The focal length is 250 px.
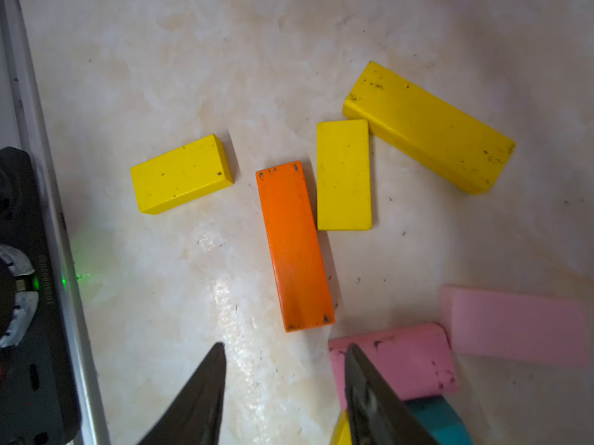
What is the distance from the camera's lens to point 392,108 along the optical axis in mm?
151

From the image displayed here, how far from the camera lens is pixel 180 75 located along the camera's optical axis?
18.2 cm

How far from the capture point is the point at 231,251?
164mm

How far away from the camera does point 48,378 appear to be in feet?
0.50

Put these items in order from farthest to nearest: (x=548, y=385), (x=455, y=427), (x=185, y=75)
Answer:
(x=185, y=75) → (x=548, y=385) → (x=455, y=427)

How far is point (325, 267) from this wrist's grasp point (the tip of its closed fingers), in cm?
7.2

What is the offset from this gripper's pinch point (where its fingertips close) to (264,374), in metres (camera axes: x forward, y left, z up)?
(0.059, 0.014, -0.038)

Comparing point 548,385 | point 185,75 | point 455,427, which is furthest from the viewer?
point 185,75

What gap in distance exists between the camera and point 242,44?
181 mm

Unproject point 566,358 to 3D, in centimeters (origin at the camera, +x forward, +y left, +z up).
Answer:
(13.5, -13.3, -6.3)

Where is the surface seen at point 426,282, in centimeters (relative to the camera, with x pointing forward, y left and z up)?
(15.4, -7.6, -3.3)

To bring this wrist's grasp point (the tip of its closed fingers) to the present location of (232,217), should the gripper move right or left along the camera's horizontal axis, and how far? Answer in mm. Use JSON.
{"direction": "left", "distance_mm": 38}

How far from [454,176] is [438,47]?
0.09 meters

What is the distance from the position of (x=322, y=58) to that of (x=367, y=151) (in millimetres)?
75

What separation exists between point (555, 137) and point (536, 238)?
0.189 feet

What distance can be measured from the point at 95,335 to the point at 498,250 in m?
0.26

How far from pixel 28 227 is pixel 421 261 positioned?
0.27m

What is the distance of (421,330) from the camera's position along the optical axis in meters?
0.14

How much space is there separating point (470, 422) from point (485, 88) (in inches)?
7.21

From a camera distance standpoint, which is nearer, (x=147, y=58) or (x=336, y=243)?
(x=336, y=243)

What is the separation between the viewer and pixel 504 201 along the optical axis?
156 millimetres

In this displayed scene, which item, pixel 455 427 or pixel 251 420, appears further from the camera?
pixel 251 420

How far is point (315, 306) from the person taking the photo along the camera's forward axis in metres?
0.14

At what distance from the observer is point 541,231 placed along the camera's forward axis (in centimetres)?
15.3

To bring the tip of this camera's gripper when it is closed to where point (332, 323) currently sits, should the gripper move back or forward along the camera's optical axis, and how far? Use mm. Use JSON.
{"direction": "forward", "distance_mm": 60}

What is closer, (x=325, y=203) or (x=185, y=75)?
(x=325, y=203)

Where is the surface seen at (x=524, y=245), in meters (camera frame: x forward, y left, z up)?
(0.153, -0.129, -0.012)
